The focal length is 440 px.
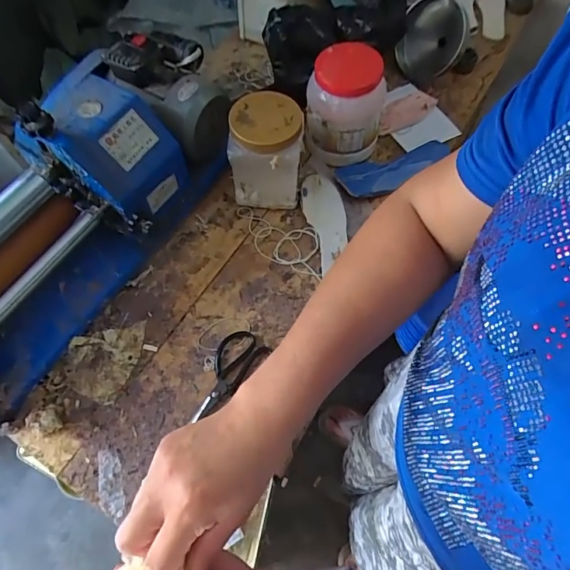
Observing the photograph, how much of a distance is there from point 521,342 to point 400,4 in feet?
2.937

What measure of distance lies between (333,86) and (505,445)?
25.84 inches

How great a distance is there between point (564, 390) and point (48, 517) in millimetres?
1452

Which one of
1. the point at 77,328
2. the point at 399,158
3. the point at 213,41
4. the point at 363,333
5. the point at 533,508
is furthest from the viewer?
the point at 213,41

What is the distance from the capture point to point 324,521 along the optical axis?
1.190 metres

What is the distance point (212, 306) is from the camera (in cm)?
75.4

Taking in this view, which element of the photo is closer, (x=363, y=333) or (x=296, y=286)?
(x=363, y=333)

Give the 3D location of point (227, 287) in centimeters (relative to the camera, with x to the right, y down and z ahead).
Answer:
(-10.0, 0.5, 76.9)

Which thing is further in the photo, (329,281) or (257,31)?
(257,31)

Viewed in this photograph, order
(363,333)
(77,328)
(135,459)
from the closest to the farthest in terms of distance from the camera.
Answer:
1. (363,333)
2. (135,459)
3. (77,328)

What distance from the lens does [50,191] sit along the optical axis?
2.083 feet

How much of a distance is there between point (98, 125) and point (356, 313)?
0.519 meters

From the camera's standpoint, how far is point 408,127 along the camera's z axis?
92.5cm

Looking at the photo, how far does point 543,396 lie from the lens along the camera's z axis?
0.206m

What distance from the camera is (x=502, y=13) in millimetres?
1147

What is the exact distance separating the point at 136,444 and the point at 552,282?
2.020ft

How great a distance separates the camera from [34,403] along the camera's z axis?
0.668 m

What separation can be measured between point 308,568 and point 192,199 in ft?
3.219

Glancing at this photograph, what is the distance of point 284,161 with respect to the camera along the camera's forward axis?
2.400ft

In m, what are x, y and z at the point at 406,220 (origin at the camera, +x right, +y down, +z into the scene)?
(0.099, -0.052, 0.358)

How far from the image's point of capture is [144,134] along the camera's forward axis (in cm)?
67.6

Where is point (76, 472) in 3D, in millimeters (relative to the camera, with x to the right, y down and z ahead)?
(-304, 274, 642)

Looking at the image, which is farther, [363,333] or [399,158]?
[399,158]
